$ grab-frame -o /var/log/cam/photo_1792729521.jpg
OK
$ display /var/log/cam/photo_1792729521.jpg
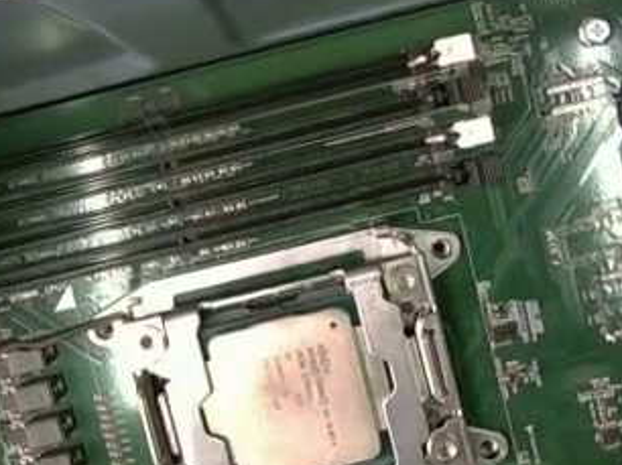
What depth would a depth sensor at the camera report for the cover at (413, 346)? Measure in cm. approximately 21.5 centimetres
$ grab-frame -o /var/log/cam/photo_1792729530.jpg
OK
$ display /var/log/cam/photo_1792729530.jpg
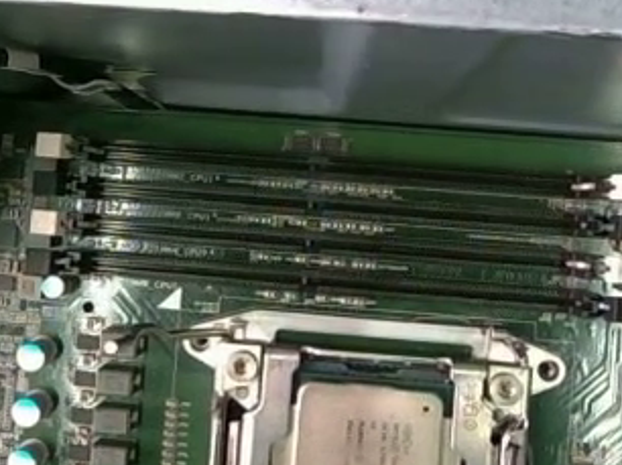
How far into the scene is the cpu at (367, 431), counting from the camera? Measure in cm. approximately 21.4 centimetres
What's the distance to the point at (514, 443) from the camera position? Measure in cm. approximately 21.6 centimetres
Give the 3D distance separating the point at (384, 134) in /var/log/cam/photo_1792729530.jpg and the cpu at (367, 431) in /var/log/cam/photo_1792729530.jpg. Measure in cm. approximately 7.9 centimetres
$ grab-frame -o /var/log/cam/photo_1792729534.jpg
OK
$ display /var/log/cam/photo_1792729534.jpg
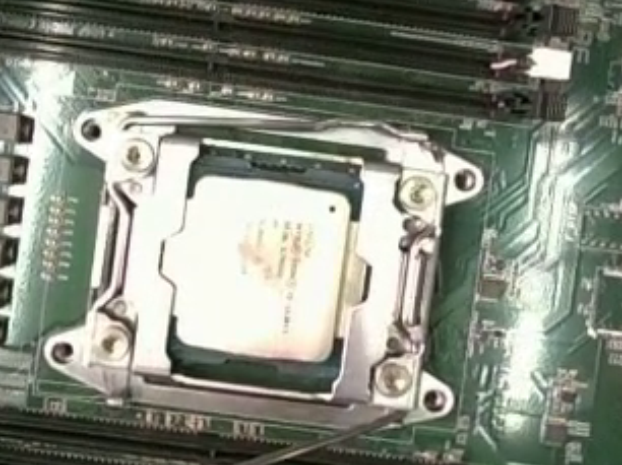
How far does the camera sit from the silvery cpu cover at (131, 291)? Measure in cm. approximately 19.5 centimetres
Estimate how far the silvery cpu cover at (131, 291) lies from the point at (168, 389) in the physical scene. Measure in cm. approximately 2.7 centimetres
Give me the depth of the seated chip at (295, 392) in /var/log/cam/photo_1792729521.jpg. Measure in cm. approximately 21.4 centimetres
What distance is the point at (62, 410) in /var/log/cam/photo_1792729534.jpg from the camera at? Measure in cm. approximately 20.2 centimetres
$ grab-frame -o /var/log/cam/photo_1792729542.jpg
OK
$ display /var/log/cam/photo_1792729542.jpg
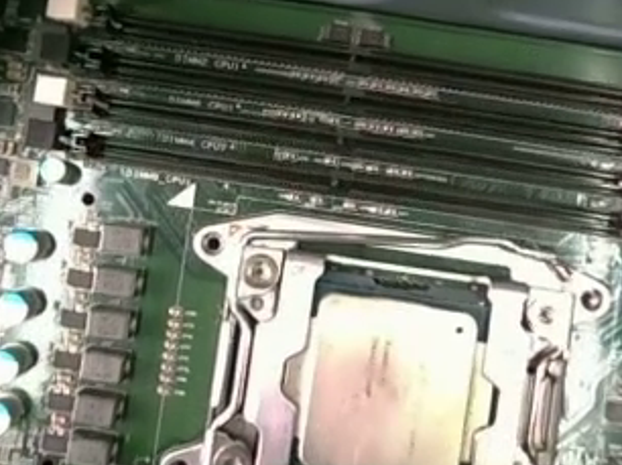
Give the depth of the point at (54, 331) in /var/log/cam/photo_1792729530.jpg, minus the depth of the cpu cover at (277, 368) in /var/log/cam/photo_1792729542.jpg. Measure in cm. 2.9 centimetres
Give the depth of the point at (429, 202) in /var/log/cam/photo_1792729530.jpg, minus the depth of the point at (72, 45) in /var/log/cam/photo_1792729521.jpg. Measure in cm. 6.5 centimetres
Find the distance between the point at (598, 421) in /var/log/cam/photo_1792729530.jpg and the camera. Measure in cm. approximately 22.2 centimetres
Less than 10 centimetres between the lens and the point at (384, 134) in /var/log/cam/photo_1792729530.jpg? no
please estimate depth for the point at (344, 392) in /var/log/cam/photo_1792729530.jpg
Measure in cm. approximately 21.4 centimetres
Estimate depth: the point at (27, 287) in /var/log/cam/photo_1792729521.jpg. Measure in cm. approximately 21.9 centimetres
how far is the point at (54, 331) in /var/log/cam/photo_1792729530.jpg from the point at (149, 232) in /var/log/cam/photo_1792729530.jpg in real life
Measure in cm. approximately 3.9 centimetres
